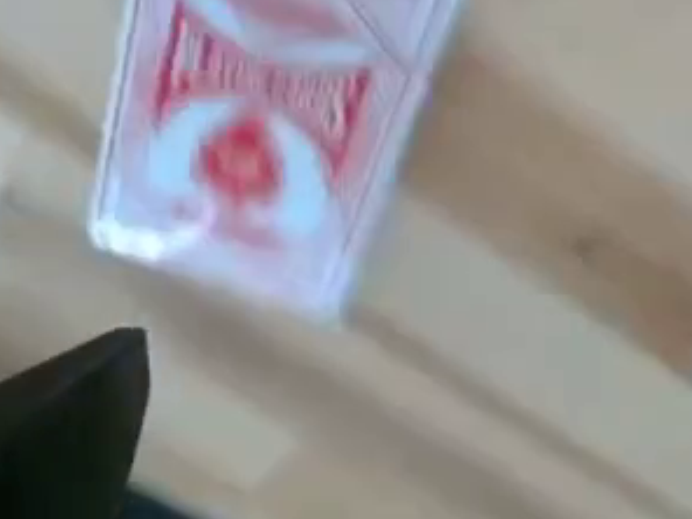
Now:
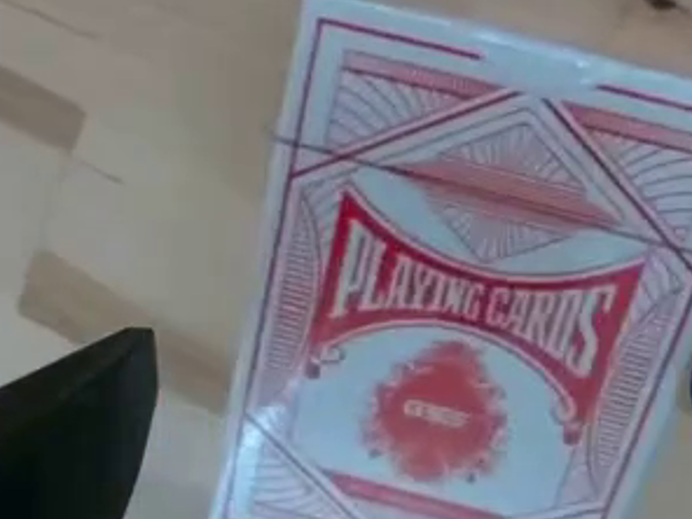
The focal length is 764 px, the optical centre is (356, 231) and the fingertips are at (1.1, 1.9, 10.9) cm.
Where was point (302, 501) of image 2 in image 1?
[150, 222]
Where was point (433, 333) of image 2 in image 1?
[238, 105]
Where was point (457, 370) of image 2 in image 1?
[253, 132]
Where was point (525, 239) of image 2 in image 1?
[297, 44]
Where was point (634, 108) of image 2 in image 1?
out of view
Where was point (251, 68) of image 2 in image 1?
out of view
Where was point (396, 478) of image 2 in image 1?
[212, 206]
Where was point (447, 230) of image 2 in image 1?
[245, 32]
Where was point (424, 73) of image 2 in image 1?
out of view
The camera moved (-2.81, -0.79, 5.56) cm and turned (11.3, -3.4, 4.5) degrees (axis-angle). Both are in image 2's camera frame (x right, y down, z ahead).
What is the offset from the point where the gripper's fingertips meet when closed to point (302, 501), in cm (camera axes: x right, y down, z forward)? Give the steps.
In image 1: (150, 222)
Lens distortion: small
Without the rotation = (150, 222) rotated by (-11.3, 3.4, -4.5) degrees = (200, 388)
Shift in y = 388 - 501 = -113 px
Pixels from centre = 388 - 231 = 157 px
Depth = (focal length * move down - pixels from centre * move ahead) / shift = (764 * (-0.79) - 157 * 5.56) / (-113) = (-603.56 - 872.92) / (-113) = -1476.48 / (-113) = 13.1 cm
Right of the camera = (x - centre x) * depth / focal length = (302 - 356) * 13.1 / 764 = -0.9 cm
Down from the camera = (y - centre y) * depth / focal length = (501 - 231) * 13.1 / 764 = 4.6 cm
From the fingertips = (right, down, depth) - fingertips = (-0.9, 4.6, 13.1) - (1.1, 1.9, 10.9) = (-2.0, 2.7, 2.2) cm
Would closing now pinch that exact spot? no
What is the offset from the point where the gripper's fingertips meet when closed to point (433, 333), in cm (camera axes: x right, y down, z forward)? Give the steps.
In image 1: (238, 105)
Lens distortion: small
Without the rotation = (238, 105) rotated by (-11.3, 3.4, -4.5) degrees = (282, 265)
Shift in x = 282 - 433 = -151 px
Pixels from centre = 282 - 356 = -74 px
Depth = (focal length * move right - pixels from centre * move ahead) / shift = (764 * (-2.81) - (-74) * 5.56) / (-151) = (-2146.84 - (-411.44)) / (-151) = -1735.4 / (-151) = 11.5 cm
Right of the camera = (x - centre x) * depth / focal length = (433 - 356) * 11.5 / 764 = 1.2 cm
Down from the camera = (y - centre y) * depth / focal length = (333 - 231) * 11.5 / 764 = 1.5 cm
From the fingertips = (right, down, depth) - fingertips = (1.2, 1.5, 11.5) - (1.1, 1.9, 10.9) = (0.1, -0.4, 0.6) cm
Would closing now pinch that exact spot? maybe
